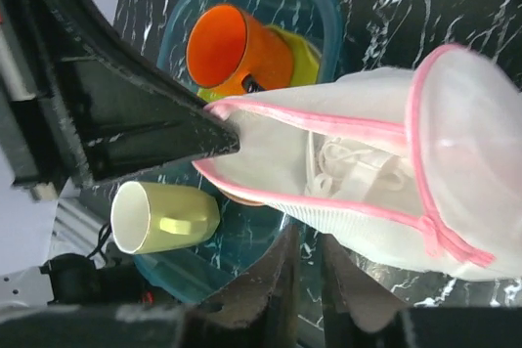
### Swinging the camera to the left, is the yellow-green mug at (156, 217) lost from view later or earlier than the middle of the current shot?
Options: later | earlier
later

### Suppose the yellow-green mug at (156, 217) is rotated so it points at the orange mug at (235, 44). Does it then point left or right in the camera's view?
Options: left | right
right

